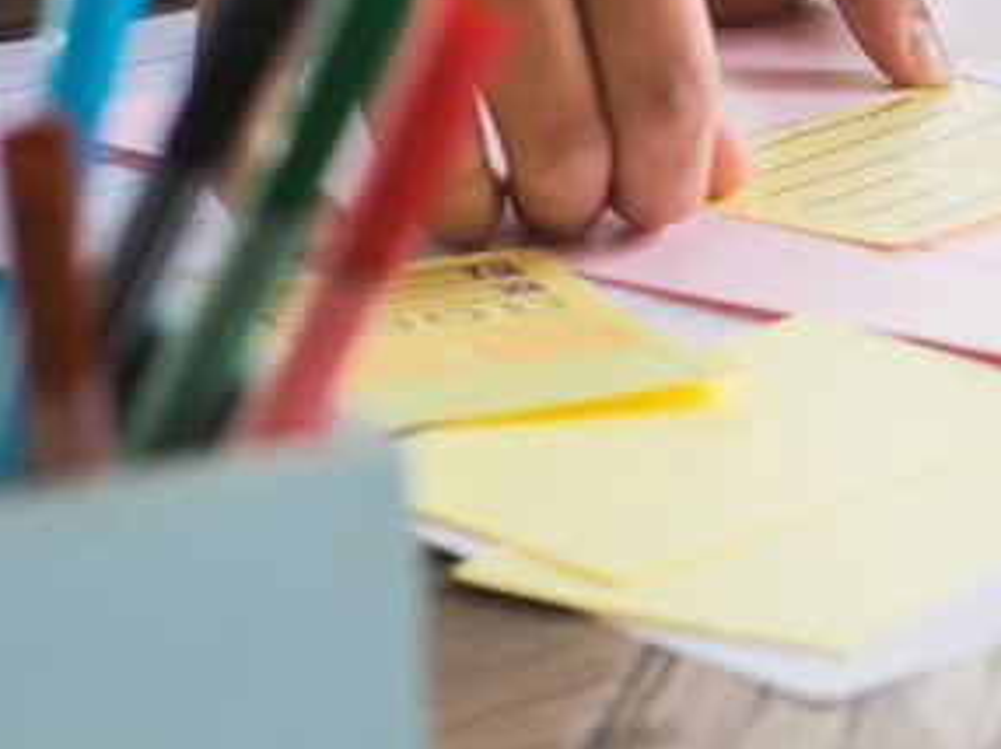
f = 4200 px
A gripper closing on the red marker at x=383, y=215 needs an opening of about 0.9 centimetres.
In the real scene, the green marker at x=285, y=190 and the red marker at x=383, y=215 are separated by 1.5 centimetres, point to point.
The estimated depth of the green marker at x=285, y=190 from the camera is 59.2 centimetres.
